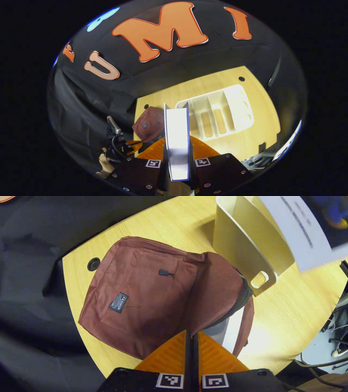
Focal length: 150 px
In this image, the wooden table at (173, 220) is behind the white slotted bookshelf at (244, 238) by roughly 18.6 cm.
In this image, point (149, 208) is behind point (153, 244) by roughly 13.9 cm.
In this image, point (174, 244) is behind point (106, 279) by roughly 9.1 cm.
